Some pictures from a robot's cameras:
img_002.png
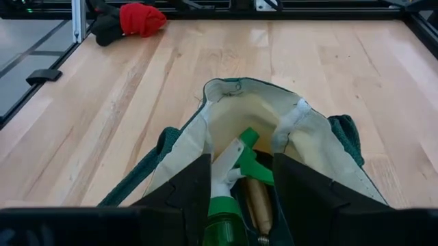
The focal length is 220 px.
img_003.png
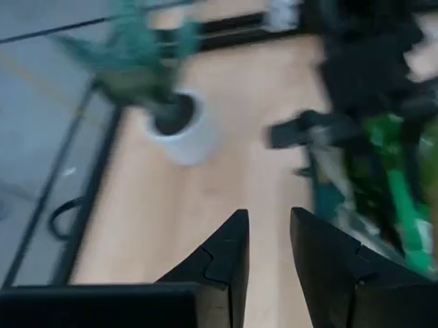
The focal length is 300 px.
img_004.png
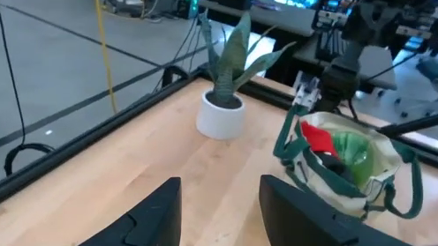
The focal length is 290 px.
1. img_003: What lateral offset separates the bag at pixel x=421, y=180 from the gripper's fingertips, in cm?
right: 12.6
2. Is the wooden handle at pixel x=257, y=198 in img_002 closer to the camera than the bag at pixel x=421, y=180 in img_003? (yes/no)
yes
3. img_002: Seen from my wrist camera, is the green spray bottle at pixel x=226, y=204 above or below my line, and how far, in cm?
down: 6.1
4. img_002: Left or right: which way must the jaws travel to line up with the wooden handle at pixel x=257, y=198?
right
